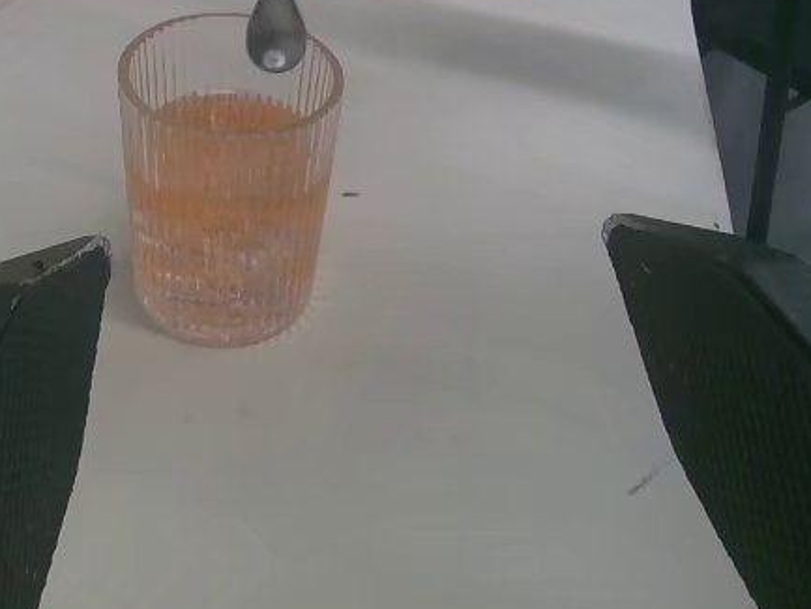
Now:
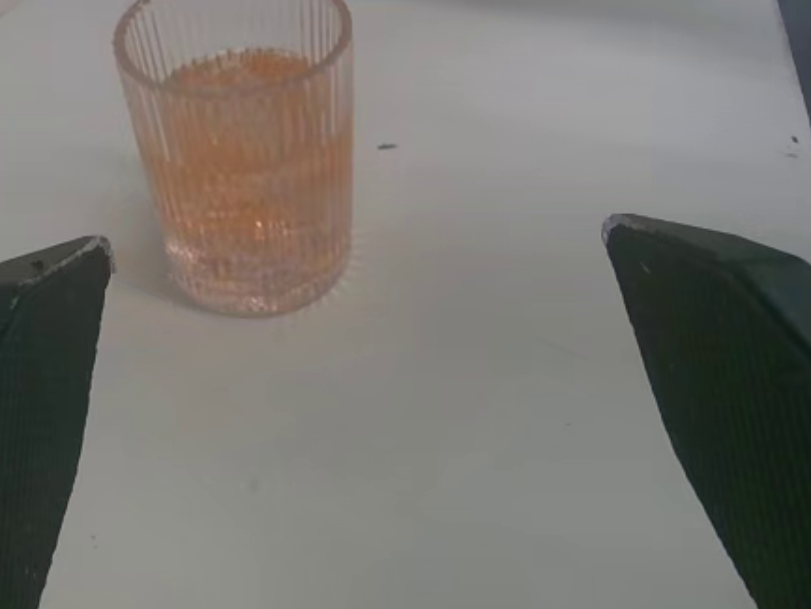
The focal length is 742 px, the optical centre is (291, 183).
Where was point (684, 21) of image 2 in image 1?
[627, 106]
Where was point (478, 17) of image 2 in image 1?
[442, 81]
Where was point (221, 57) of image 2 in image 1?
[215, 95]
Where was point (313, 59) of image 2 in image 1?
[306, 109]
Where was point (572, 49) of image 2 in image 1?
[525, 121]
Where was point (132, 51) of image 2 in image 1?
[134, 80]
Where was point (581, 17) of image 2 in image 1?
[535, 92]
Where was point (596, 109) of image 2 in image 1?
[544, 179]
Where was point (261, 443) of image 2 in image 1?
[217, 467]
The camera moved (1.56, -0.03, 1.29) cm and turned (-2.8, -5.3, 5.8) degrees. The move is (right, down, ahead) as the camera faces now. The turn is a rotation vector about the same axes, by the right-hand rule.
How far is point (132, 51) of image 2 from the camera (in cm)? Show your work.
In image 1: (134, 80)
Lens distortion: small
Corrected for the turn = (134, 80) rotated by (2.8, 5.3, -5.8) degrees = (192, 58)
Shift in x = 192 - 132 = 60 px
Pixels from centre = 192 - 291 = -99 px
Depth = (focal length * move right - pixels from centre * move ahead) / shift = (742 * 1.56 - (-99) * 1.29) / 60 = (1157.52 - (-127.71)) / 60 = 1285.23 / 60 = 21.4 cm
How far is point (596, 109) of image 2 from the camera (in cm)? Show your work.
In image 1: (544, 179)
Lens distortion: small
Corrected for the turn = (544, 179) rotated by (2.8, 5.3, -5.8) degrees = (620, 112)
Shift in x = 620 - 596 = 24 px
Pixels from centre = 620 - 291 = 329 px
Depth = (focal length * move right - pixels from centre * move ahead) / shift = (742 * 1.56 - 329 * 1.29) / 24 = (1157.52 - 424.41) / 24 = 733.11 / 24 = 30.5 cm
